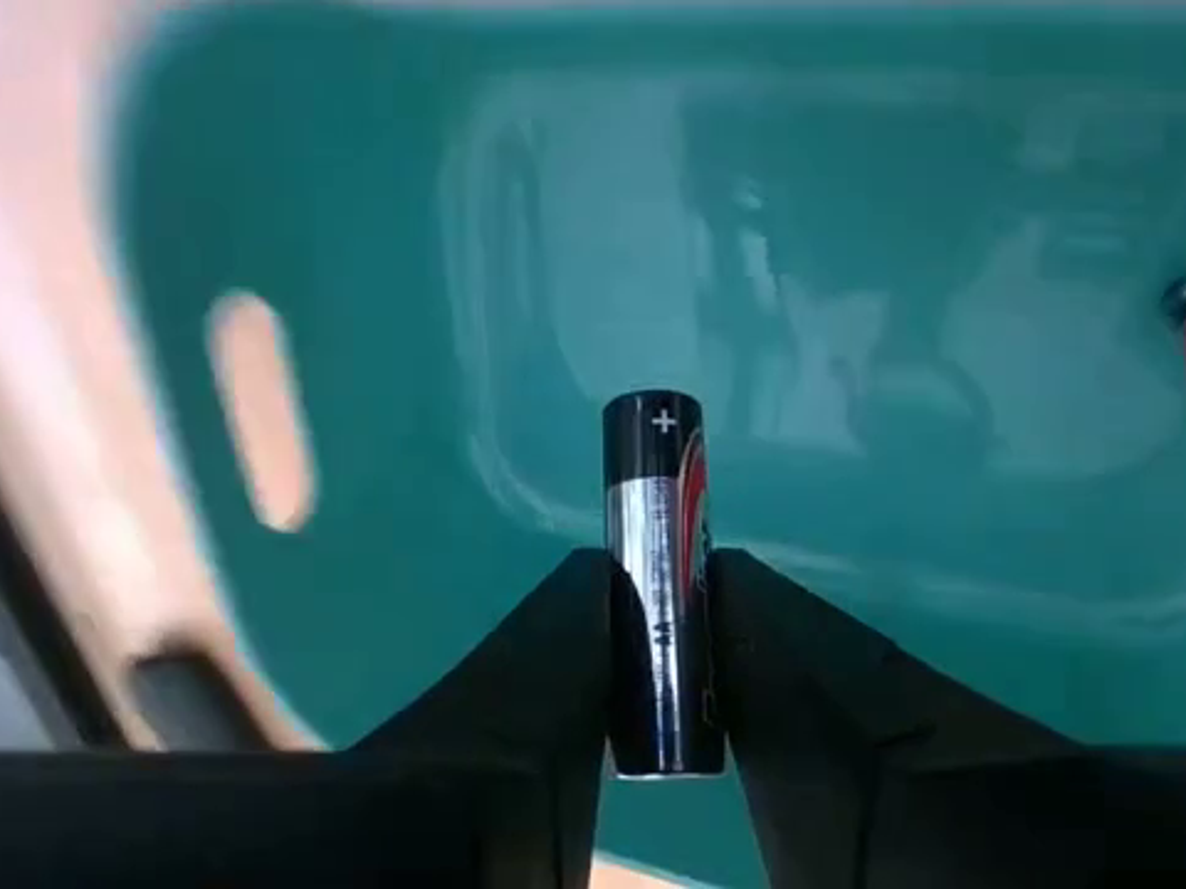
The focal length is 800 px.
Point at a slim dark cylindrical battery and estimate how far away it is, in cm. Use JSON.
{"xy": [665, 729], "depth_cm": 8.8}
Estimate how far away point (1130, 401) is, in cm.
15.7
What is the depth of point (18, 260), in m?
0.24
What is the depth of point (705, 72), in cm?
15.2
